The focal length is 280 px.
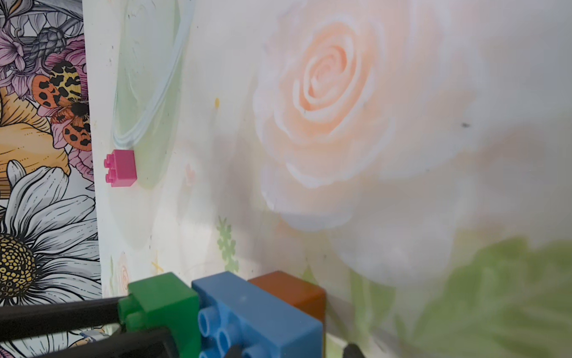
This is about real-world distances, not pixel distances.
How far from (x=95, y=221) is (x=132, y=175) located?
0.32 m

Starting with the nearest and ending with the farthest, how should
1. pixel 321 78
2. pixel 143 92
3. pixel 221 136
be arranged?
1. pixel 321 78
2. pixel 221 136
3. pixel 143 92

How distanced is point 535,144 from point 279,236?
103 mm

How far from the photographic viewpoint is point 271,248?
14.6 cm

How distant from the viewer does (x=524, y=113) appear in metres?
0.07

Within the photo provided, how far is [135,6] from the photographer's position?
0.29 metres

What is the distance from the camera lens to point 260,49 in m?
0.15

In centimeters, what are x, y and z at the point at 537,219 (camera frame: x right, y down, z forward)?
(6.3, 0.9, 6.8)

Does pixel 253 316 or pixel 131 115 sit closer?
pixel 253 316

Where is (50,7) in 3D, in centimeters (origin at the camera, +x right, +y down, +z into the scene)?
(-41.7, -28.2, 52.9)

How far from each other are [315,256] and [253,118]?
0.08 metres

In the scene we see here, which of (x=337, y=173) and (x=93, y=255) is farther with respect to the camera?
(x=93, y=255)

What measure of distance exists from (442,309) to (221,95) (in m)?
0.15

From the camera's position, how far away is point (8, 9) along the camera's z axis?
49.9cm

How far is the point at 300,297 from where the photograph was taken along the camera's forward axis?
11.5 centimetres

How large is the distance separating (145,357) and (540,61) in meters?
0.15

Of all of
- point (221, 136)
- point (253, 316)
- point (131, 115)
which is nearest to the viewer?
point (253, 316)

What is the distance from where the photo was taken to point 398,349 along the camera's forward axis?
0.10 m

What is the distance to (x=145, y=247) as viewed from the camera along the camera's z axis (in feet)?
1.00

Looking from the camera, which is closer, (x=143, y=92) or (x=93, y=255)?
(x=143, y=92)

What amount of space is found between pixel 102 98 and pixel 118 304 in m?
0.39

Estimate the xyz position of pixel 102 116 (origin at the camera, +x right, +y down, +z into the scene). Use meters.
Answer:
(-0.270, -0.084, 0.429)

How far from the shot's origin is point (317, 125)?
4.77 inches
